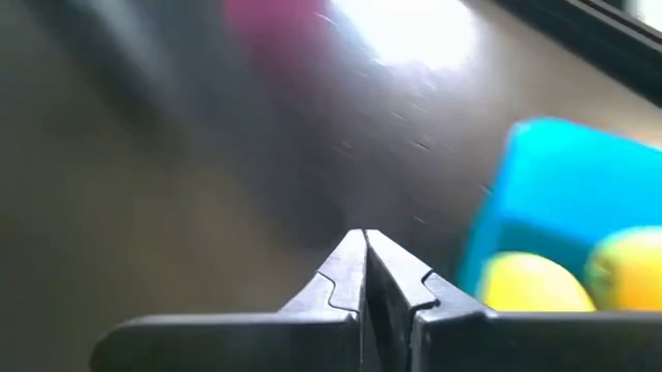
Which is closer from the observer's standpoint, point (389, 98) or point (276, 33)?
point (389, 98)

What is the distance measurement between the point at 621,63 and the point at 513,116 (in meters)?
0.096

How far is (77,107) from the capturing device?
0.817 ft

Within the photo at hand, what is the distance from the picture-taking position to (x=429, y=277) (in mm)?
71

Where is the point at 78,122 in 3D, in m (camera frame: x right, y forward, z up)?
(-0.189, 0.242, 0.047)

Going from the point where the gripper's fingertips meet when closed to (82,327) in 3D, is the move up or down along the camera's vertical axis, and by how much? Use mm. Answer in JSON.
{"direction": "down", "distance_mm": 54}

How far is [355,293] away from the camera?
0.065 meters

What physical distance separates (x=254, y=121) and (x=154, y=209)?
0.087 metres

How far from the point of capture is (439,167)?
21.1 cm

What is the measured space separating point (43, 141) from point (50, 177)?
3.5 cm

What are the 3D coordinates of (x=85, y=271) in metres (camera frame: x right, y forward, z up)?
(-0.141, 0.186, -0.047)

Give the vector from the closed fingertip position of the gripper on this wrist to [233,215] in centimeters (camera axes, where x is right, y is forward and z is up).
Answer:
(-7.2, 9.1, 0.1)

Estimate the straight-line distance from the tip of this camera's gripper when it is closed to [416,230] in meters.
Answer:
0.089

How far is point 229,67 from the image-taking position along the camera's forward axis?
265mm

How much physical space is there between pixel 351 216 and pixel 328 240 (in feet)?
0.064

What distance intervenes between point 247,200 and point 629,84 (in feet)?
0.909

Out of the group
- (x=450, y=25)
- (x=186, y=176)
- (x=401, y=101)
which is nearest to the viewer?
(x=186, y=176)

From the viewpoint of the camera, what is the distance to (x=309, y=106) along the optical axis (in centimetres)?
24.1

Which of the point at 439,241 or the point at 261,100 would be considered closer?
the point at 439,241

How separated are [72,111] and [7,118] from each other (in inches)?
1.86

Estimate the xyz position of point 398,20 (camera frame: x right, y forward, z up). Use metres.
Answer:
(0.053, 0.289, 0.144)

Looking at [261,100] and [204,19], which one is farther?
[204,19]

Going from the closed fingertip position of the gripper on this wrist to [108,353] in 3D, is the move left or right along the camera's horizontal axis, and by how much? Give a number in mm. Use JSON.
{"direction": "left", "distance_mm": 34}

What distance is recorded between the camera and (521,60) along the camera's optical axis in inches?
10.14

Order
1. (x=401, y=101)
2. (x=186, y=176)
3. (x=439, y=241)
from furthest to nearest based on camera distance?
(x=401, y=101), (x=186, y=176), (x=439, y=241)

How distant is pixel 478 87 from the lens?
245mm

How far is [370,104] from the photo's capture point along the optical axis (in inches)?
9.46
